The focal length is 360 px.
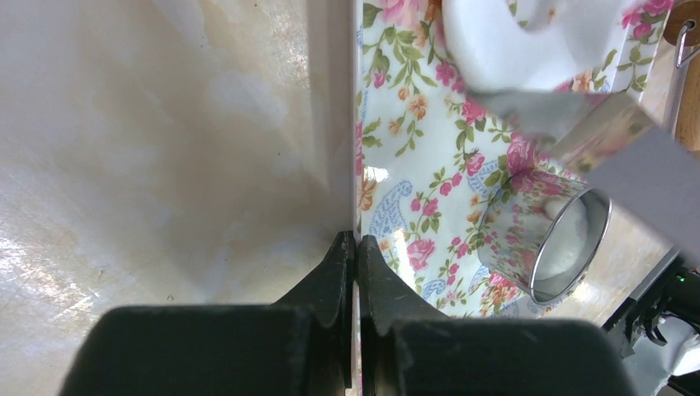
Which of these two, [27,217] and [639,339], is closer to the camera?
[27,217]

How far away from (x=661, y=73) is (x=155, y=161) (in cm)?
33.4

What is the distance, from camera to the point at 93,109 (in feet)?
0.297

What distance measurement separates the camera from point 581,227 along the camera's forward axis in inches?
7.34

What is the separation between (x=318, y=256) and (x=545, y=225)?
0.341 feet

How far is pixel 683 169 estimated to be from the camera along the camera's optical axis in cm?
10.5

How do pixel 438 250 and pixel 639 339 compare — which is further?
pixel 639 339

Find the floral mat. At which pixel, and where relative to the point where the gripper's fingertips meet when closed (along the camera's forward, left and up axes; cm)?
(413, 165), offset (-0.1, -2.4, 3.3)

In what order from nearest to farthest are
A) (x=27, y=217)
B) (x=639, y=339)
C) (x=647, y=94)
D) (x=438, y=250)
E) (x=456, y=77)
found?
1. (x=27, y=217)
2. (x=456, y=77)
3. (x=438, y=250)
4. (x=647, y=94)
5. (x=639, y=339)

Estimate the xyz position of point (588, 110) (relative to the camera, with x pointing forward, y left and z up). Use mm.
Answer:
(112, -74, 28)

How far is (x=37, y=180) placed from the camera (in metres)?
0.090

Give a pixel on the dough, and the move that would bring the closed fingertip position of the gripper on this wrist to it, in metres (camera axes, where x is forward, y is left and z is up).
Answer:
(571, 239), offset (0.038, -0.114, -0.003)

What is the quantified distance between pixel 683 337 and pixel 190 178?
2.326 ft

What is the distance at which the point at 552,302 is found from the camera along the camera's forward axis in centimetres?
18.6

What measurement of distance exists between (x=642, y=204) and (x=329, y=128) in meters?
0.103

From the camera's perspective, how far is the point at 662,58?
251 mm

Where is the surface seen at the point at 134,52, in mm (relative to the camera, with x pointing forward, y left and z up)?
(91, 57, 38)

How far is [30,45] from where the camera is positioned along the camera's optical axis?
81 mm

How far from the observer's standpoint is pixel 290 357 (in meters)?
0.033
